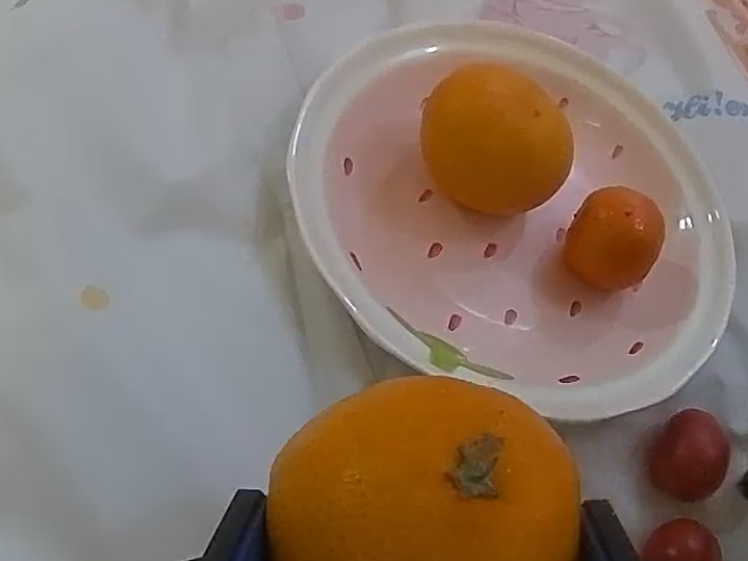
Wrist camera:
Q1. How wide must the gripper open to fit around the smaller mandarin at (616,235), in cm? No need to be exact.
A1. roughly 4 cm

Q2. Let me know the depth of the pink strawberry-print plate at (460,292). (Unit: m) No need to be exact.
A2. roughly 0.25 m

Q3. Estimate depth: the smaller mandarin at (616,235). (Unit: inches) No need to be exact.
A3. roughly 10 in

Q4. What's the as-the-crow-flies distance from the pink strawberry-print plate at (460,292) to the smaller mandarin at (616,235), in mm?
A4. roughly 66 mm

